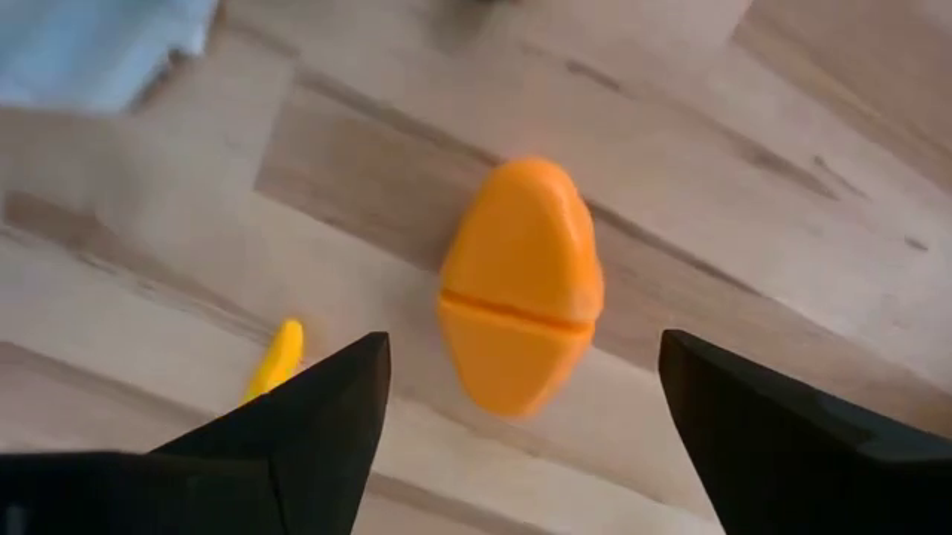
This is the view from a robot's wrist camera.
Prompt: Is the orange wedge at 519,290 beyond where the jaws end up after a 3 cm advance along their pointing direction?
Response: no

